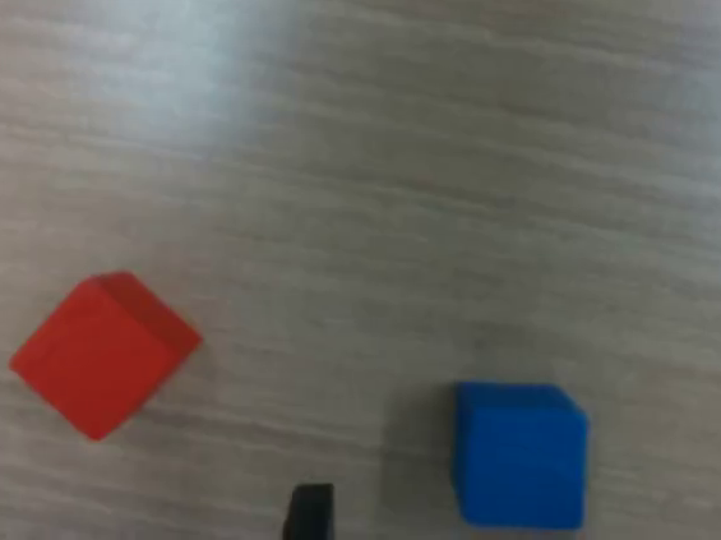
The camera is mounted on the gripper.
**Question:** Estimate the red cube seen at column 105, row 354's real width, not how big it looks in the image. In mm, please. Write numbers in words.
**Answer:** thirty-three millimetres

**Question:** So how far away from us is the red cube seen at column 105, row 354 in this picture? In mm, please. Write numbers in words.
**Answer:** one hundred sixty-six millimetres

**Question:** From the camera, how far is the blue cube seen at column 520, row 452? In mm, please. Write numbers in words.
**Answer:** one hundred sixty-seven millimetres

